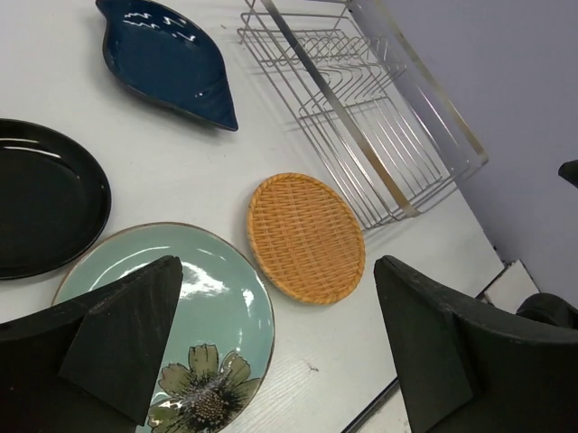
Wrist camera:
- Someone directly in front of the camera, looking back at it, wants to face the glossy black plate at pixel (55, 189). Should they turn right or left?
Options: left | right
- right
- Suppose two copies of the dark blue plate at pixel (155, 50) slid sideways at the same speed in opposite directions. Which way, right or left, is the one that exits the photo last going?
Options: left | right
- right
